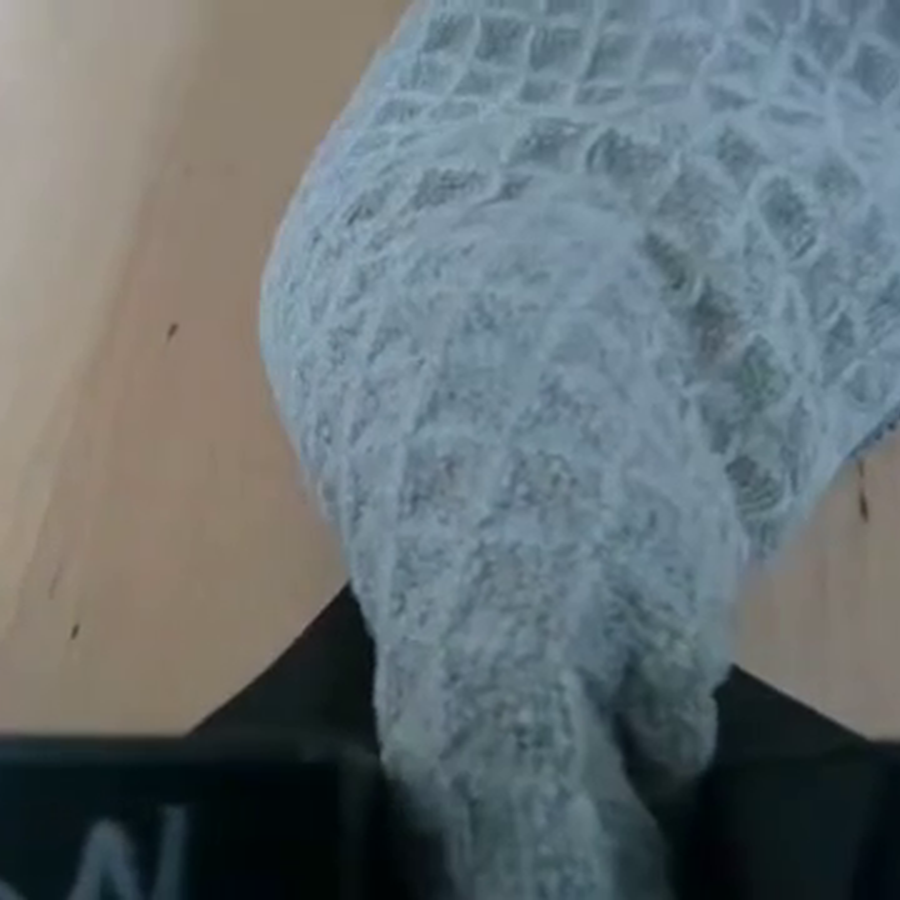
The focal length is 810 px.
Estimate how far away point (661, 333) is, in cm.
7.9
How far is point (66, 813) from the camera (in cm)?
3.6
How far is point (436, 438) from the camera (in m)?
0.074
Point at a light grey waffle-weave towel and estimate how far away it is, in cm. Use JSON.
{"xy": [656, 216], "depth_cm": 8.4}
